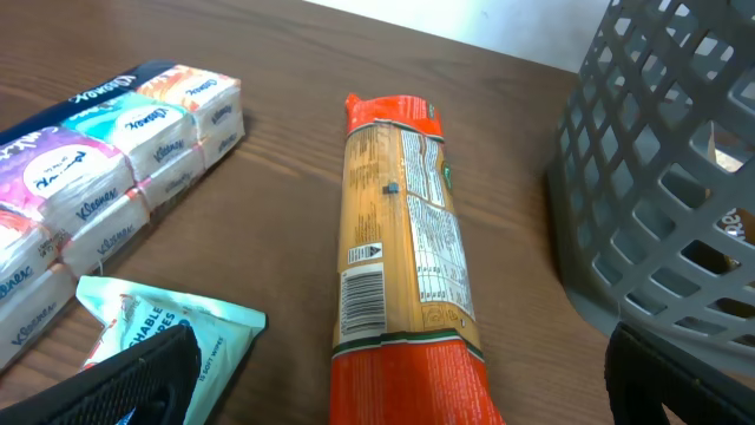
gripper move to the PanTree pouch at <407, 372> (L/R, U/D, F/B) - 1.4 cm right / 7.5 cm down / 5.8 cm forward
